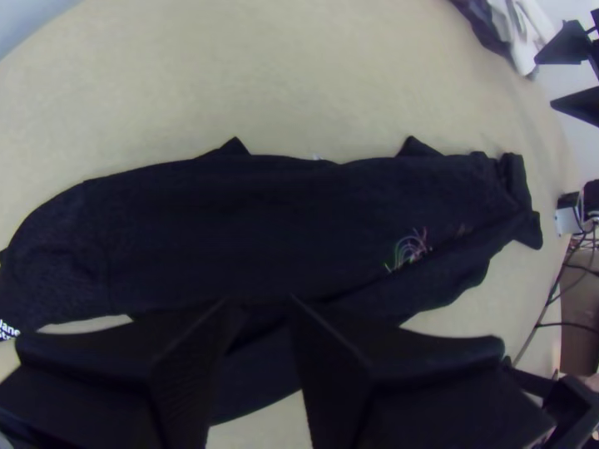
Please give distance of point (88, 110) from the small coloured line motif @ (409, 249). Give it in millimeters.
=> 316 millimetres
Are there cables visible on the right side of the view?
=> Yes, there are.
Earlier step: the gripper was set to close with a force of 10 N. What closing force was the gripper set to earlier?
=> The gripper was set to close with a force of 10 N.
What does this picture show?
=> A dark piece of fabric with a small multicoloured line design lies on a pale surface, with black gripper fingers in the foreground and cables off to the right.
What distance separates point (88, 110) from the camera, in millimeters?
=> 194 millimetres
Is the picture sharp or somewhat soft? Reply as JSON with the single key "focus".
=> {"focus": "somewhat soft"}
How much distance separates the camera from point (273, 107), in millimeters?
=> 243 millimetres
